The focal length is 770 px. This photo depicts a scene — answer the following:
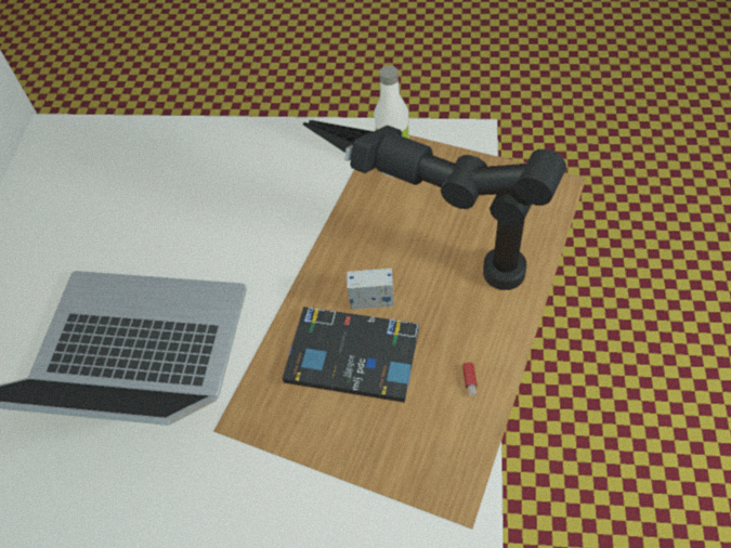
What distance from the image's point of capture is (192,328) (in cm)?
129.1

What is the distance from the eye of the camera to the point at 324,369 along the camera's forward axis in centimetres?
122.4

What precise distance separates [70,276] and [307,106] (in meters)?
1.382

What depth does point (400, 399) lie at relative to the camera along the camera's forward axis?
1.193 metres

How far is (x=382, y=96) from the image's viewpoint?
4.322 ft

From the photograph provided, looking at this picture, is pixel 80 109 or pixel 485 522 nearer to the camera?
pixel 485 522

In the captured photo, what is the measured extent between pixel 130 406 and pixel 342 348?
0.337 meters

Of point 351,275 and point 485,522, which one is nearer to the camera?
point 485,522

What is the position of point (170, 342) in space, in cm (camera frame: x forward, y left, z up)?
(127.9, 32.1, -11.3)

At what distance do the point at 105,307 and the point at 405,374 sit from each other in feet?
1.739

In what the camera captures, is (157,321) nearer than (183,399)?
No

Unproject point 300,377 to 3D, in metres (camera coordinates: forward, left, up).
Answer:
(1.219, 0.102, -0.162)

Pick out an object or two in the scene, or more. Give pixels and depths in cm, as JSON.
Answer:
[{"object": "box", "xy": [370, 288], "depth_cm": 125.0}, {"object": "plug", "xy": [470, 378], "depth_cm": 120.2}, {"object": "laptop", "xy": [128, 350], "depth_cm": 127.6}, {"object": "book", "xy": [352, 354], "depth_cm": 123.5}]

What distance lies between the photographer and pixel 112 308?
1.326 m

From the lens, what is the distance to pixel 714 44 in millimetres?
2617

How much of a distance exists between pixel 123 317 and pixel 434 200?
584 mm

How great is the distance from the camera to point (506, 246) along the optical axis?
1219 mm

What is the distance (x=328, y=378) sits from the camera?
1215 millimetres
